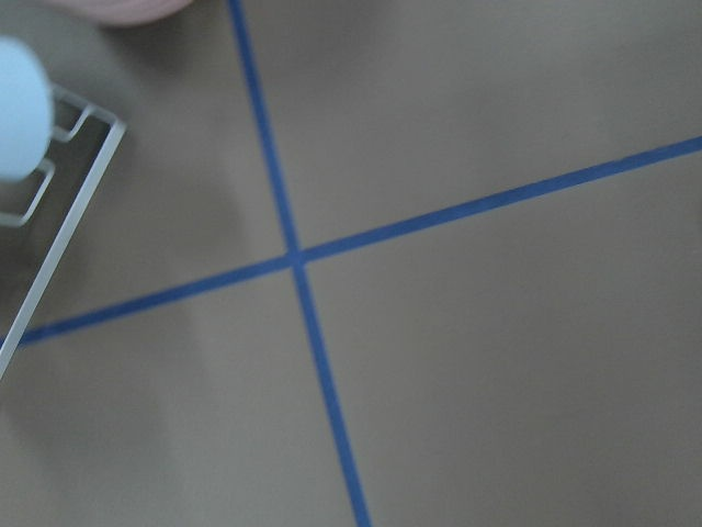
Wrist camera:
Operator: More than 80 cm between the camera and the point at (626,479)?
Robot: nope
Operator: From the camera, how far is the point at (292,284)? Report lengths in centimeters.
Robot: The depth is 36.1 cm.
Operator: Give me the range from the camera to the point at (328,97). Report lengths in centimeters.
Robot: Somewhere near 36.8 cm.
